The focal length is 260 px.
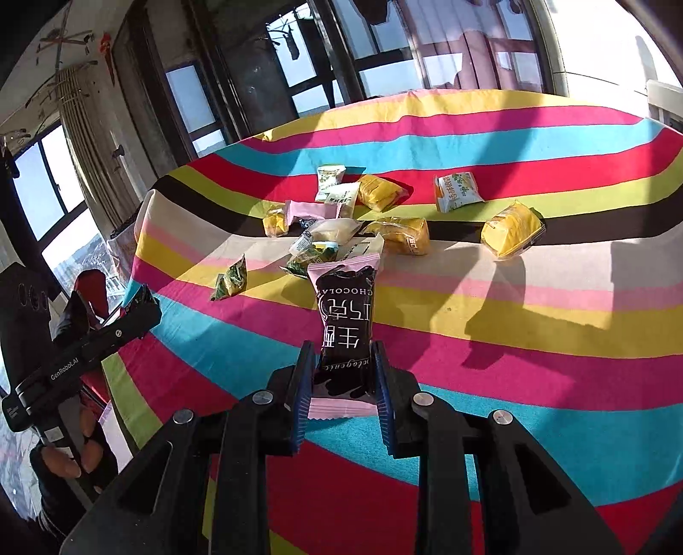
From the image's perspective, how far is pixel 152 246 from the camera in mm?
392

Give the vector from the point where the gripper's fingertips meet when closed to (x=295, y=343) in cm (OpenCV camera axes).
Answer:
(-4.2, 1.4, 9.0)

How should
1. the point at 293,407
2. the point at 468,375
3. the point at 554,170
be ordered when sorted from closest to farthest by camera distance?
the point at 293,407 < the point at 468,375 < the point at 554,170

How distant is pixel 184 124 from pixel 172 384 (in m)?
1.609

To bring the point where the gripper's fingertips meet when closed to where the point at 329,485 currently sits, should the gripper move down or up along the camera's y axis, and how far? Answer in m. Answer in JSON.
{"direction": "down", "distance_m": 0.081}

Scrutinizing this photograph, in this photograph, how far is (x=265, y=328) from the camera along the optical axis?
244 mm

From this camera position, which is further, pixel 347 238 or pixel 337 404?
pixel 347 238

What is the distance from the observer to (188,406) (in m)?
0.189

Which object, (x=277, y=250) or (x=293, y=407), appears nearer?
(x=293, y=407)

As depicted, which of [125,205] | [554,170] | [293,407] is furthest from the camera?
[125,205]

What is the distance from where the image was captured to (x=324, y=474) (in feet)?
0.416

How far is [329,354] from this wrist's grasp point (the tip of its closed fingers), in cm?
2.0

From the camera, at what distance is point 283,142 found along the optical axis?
20.32 inches

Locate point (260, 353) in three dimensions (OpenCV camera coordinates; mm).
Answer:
(-74, 62, 220)

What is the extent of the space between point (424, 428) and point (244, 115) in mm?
1163

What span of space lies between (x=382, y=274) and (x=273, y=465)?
0.194 m

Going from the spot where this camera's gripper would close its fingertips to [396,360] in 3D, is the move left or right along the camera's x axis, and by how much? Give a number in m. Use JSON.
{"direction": "right", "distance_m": 0.037}

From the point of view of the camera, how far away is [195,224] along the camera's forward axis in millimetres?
433

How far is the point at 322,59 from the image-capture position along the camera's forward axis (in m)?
1.387

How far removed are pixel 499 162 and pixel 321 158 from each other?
0.319m

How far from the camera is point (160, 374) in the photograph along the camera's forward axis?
0.231m

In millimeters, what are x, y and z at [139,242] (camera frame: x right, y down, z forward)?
(-384, -79, 381)

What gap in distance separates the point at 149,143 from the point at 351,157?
74.62 inches

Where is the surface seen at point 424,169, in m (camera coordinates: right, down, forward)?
(0.125, -0.176, 0.363)

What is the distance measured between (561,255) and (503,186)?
0.444 feet

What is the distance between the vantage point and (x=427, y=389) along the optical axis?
154 mm

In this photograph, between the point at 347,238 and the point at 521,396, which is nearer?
the point at 521,396
